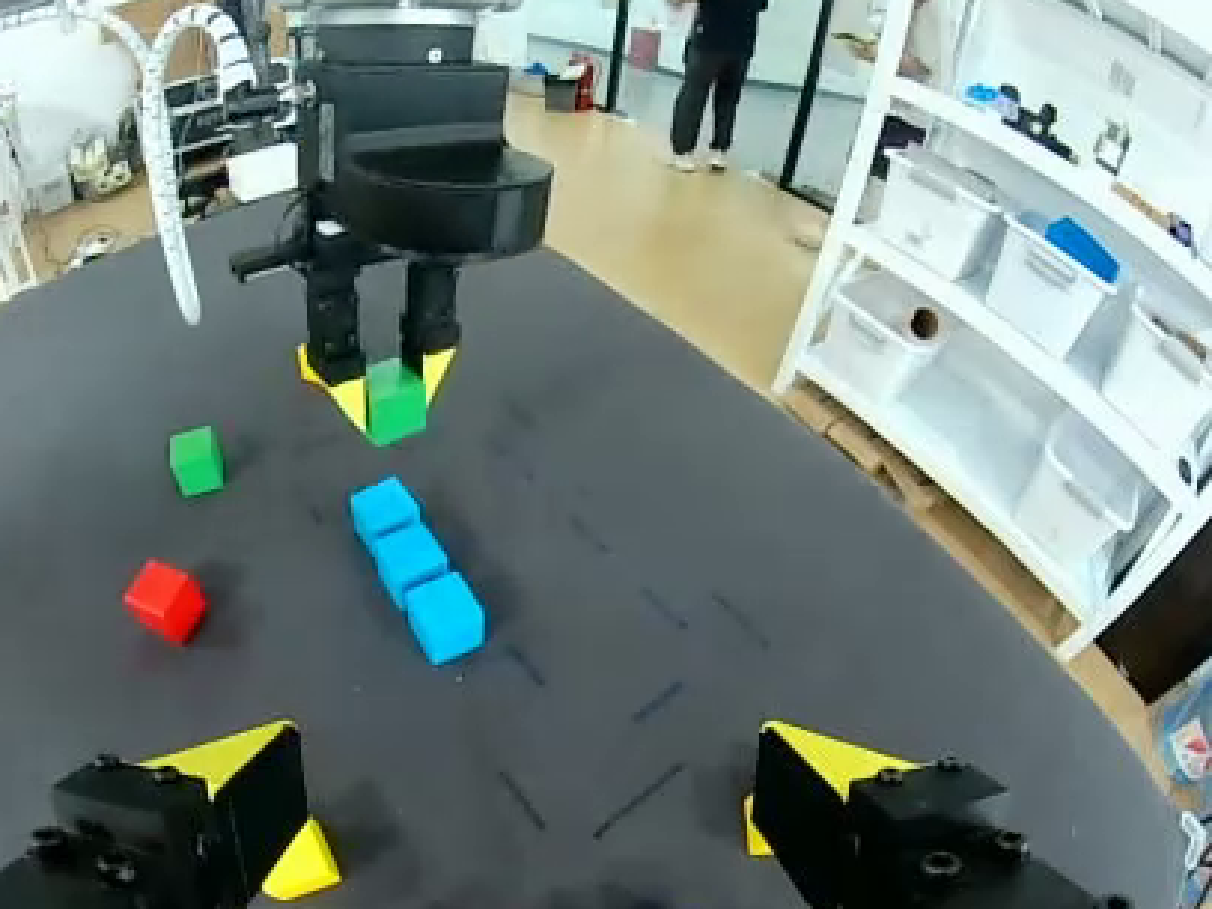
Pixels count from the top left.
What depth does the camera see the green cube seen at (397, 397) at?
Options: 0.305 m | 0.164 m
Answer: 0.305 m
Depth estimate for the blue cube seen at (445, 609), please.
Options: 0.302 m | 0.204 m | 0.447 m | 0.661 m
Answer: 0.302 m
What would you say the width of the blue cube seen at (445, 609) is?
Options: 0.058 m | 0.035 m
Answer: 0.035 m
